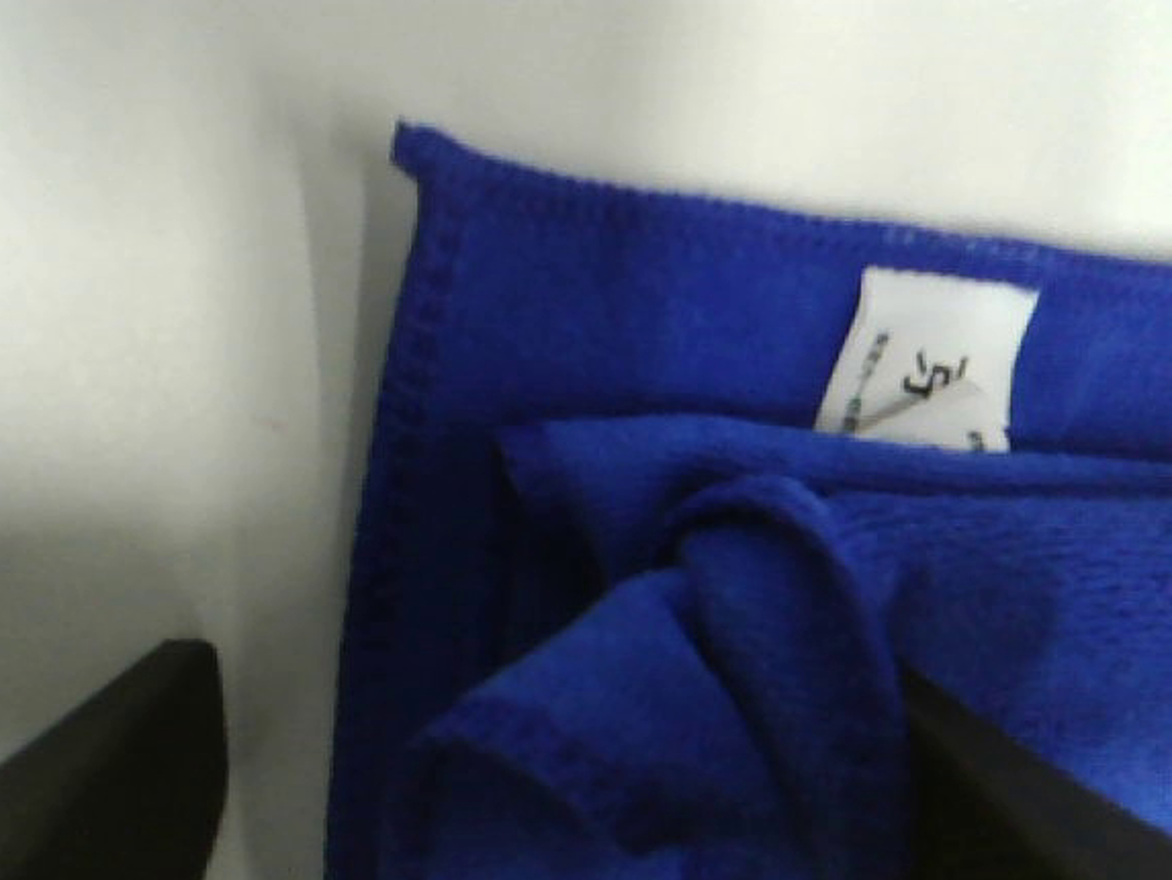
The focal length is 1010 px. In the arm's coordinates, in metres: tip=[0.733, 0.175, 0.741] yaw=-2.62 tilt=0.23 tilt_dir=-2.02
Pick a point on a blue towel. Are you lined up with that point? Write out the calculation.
Blue towel: at (643, 598)
Spot straight below the gripper: (513, 712)
Gap right in the image ≈ 0.009 m
Gap up in the image ≈ 0.021 m
Image right, in the arm's axes = (cos(yaw), sin(yaw)) = (cos(-2.62), sin(-2.62)) = (-0.867, -0.498)
Image up, in the arm's axes = (-sin(yaw), cos(yaw)) = (0.498, -0.867)
Move = gap right × image right + gap up × image up = 0.009 × (-0.867, -0.498) + 0.021 × (0.498, -0.867) = (0.003, -0.023) m
New position = tip + move = (0.733, 0.175) + (0.003, -0.023) = (0.736, 0.152) m
Distance to move = √(0.003² + (-0.023)²) = 0.023 m
Lined up (within 0.02 m)? 0.023 ≥ 0.02, so no
